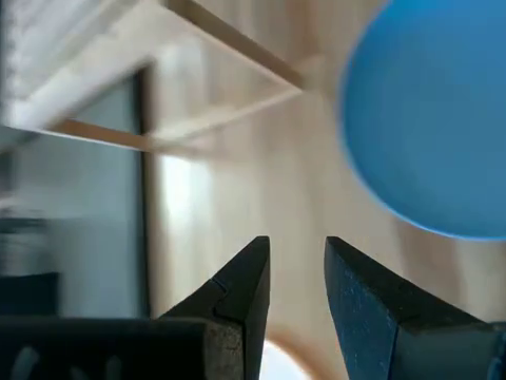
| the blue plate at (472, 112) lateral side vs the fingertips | Right |
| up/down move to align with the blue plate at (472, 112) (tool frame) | Up 0.027 m |
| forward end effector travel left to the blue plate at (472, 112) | 0.153 m |
